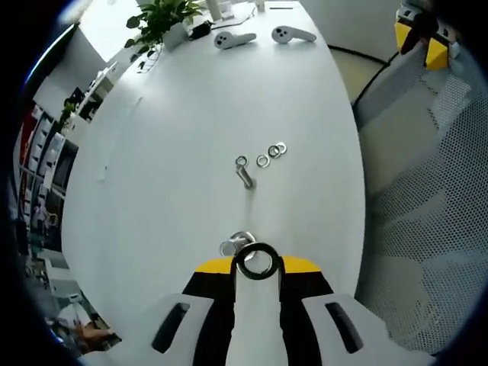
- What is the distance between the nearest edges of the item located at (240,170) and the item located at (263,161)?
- 28mm
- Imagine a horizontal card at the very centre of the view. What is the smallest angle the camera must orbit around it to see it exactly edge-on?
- 68 degrees
